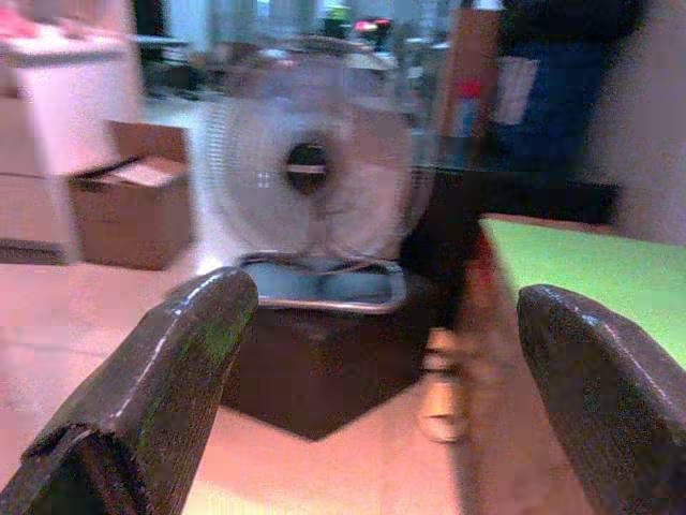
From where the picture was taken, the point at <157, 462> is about sixty-four millimetres away.
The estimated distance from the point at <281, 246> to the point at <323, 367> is two hundred sixty-three millimetres.
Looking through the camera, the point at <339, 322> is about eight hundred forty-three millimetres away.
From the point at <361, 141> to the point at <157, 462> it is eight hundred five millimetres.
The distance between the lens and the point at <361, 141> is eight hundred twenty-five millimetres.
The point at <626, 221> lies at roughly nine hundred forty millimetres from the camera.
